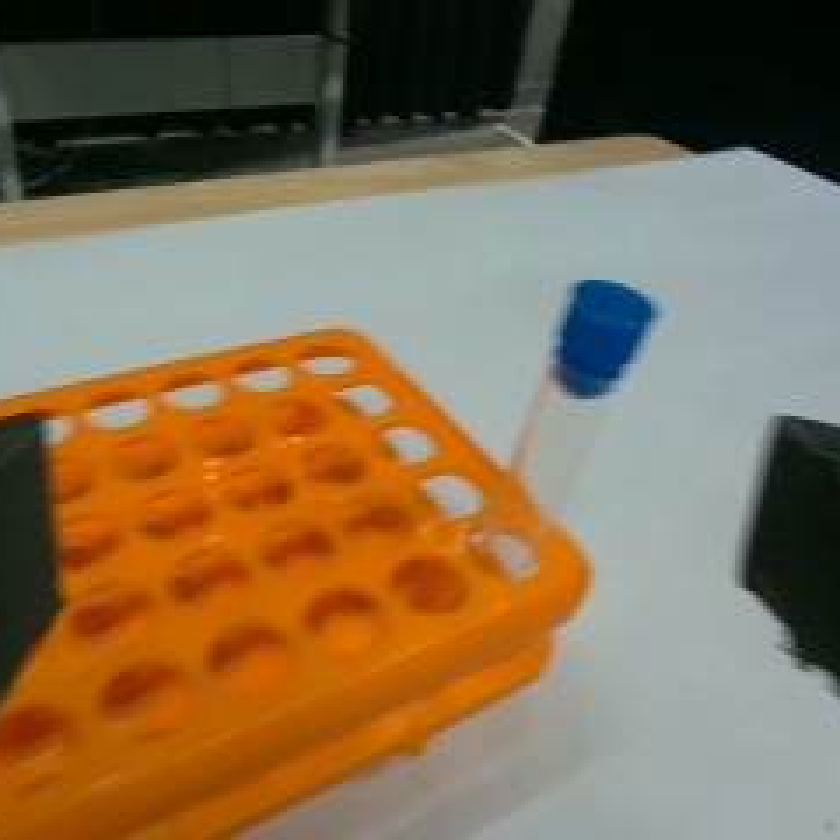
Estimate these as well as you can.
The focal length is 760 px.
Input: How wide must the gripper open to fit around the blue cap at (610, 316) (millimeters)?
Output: ~14 millimeters.
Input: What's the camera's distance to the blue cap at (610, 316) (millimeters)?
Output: ~140 millimeters.
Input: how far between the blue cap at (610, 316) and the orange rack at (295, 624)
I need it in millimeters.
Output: ~90 millimeters.
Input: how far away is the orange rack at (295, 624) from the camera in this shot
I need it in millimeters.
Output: ~164 millimeters.
